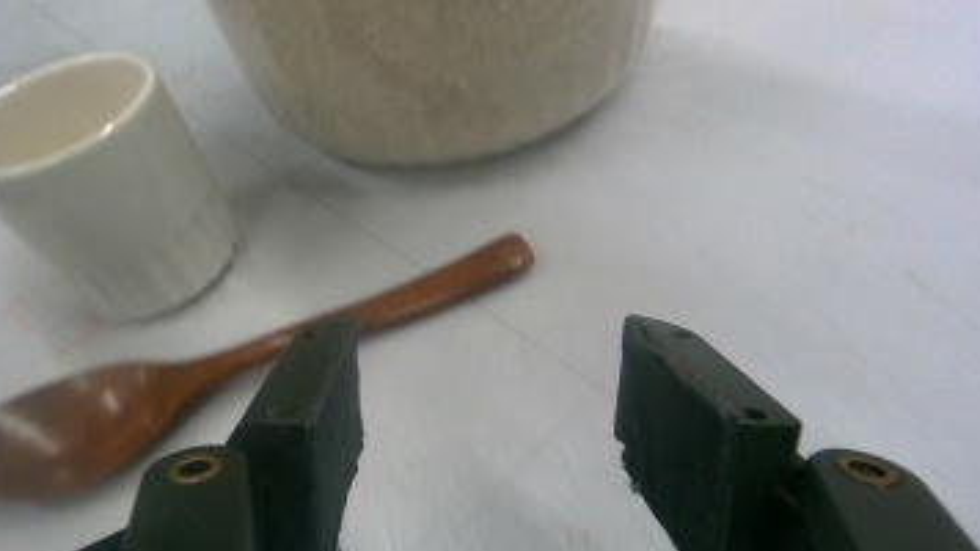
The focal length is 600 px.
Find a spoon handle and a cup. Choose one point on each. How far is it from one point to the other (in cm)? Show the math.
Spoon handle: at (499, 260), depth ≈ 19.6 cm
Cup: at (75, 155), depth ≈ 16.0 cm
Gap across the image ≈ 12.0 cm
Depth gap = 19.6 − 16.0 = 3.6 cm
Distance = √(gap across the image² + depth gap²) = √(12.0² + 3.6²) = 12.5 cm
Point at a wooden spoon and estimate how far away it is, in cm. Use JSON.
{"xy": [70, 433], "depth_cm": 17.5}
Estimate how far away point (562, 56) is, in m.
0.191
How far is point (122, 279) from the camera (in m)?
0.194
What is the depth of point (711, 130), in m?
0.225
